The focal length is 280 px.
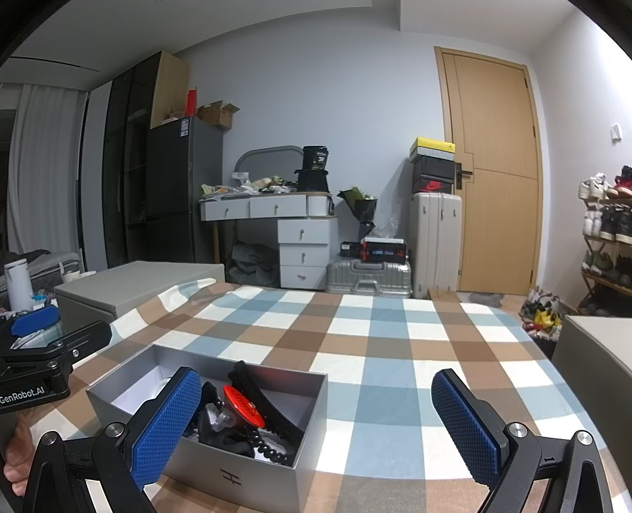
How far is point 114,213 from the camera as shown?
7.222 ft

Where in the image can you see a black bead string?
(268,449)

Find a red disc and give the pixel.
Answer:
(244, 405)

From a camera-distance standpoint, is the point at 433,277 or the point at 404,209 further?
the point at 404,209

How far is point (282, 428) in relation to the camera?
0.182 m

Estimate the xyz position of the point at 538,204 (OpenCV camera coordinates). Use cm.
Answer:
(186.2, -50.8, 174.5)

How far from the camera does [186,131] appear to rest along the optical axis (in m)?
1.800

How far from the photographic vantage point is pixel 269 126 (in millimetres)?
2171

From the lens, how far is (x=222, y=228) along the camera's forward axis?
216.4cm

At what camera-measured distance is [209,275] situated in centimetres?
66.8

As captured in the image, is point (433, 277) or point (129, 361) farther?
point (433, 277)

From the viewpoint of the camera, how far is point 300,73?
2.031m

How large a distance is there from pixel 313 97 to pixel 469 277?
76.78 inches

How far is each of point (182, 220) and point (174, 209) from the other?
0.119m

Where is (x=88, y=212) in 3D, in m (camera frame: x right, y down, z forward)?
(-2.471, -0.575, 2.251)

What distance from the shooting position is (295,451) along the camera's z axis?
0.170 metres

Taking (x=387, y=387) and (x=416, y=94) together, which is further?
(x=416, y=94)

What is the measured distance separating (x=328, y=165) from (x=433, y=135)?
879mm

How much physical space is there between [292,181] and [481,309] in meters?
1.853
